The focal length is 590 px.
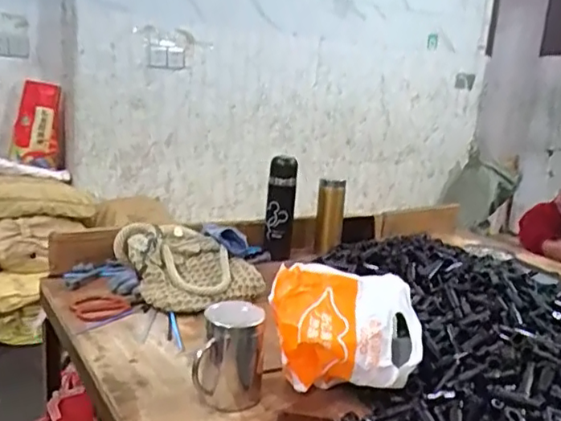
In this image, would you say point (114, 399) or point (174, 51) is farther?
point (174, 51)

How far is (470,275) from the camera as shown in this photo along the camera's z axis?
1.074 m

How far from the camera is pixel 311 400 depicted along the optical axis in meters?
0.775

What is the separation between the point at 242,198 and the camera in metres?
2.856

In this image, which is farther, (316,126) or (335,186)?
(316,126)

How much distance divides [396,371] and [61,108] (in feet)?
6.536

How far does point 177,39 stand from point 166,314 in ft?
5.841

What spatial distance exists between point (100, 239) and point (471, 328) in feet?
2.167

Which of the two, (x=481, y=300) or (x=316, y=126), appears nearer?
(x=481, y=300)

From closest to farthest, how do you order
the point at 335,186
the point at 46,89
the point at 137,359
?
the point at 137,359, the point at 335,186, the point at 46,89

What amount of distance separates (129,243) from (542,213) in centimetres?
118.8

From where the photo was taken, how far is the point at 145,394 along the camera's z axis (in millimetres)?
755

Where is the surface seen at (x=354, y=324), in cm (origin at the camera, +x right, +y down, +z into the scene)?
(9.3, 14.5, 74.4)

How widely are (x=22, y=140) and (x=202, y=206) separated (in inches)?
32.86

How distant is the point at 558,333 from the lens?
0.910 metres

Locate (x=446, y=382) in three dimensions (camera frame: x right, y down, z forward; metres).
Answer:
(0.217, 0.225, 0.767)

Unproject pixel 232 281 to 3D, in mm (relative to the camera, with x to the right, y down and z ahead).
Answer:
(-85, 127, 1049)

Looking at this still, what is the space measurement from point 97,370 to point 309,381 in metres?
0.294

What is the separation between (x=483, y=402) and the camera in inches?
27.57

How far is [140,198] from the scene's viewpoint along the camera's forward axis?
2579 millimetres

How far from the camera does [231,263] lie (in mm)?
1108

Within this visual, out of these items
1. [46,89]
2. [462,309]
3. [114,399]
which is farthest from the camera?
[46,89]

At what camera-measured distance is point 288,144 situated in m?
2.811
